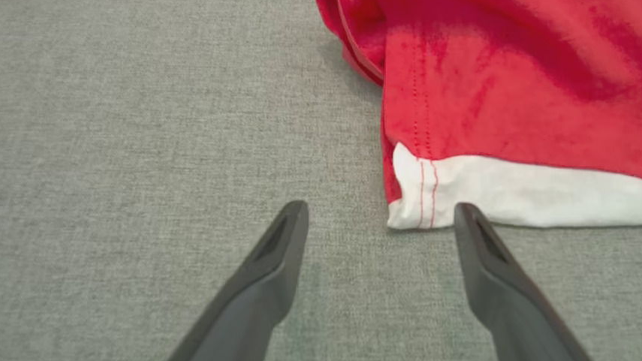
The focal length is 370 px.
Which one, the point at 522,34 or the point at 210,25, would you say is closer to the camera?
the point at 522,34

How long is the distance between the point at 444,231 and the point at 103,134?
0.466ft

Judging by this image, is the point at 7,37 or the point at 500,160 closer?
the point at 500,160

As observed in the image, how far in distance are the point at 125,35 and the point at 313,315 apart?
0.17 m

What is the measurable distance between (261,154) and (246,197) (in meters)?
0.02

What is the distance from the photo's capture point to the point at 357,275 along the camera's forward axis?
0.13 metres

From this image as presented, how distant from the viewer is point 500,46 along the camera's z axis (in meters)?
0.14

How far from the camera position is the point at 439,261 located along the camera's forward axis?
0.13m

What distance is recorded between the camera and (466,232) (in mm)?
89

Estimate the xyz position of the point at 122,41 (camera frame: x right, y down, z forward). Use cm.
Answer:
(-9.6, -6.8, 19.4)

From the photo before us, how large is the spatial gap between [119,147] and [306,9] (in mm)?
119

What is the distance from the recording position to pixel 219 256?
0.13 meters

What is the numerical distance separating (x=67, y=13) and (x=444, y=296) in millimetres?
235

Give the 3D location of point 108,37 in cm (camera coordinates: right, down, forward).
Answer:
(-10.4, -7.0, 19.6)

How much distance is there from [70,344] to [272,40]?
15.0 centimetres

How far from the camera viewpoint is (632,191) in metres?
0.13

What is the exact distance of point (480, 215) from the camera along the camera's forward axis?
9.3 centimetres

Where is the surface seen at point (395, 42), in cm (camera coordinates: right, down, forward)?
(3.2, -5.9, 15.5)

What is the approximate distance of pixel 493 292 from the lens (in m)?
0.07

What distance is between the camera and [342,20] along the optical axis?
0.16 meters

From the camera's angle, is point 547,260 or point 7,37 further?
point 7,37

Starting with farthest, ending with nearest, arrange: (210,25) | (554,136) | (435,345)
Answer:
1. (210,25)
2. (554,136)
3. (435,345)

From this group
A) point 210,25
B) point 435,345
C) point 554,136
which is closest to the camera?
point 435,345
